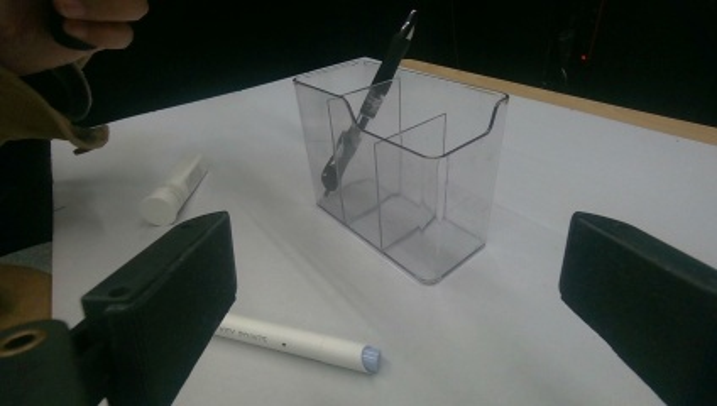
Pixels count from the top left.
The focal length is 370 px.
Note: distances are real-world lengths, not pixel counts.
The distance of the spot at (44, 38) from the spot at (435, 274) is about 29 cm.
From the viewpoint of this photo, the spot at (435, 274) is 22 cm away.
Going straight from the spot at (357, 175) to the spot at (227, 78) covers 76 cm.
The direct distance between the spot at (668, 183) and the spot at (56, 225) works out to 50 cm.
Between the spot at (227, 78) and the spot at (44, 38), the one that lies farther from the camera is the spot at (227, 78).
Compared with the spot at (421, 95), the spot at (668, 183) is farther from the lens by 5 cm.
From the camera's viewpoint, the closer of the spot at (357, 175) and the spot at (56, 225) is the spot at (357, 175).
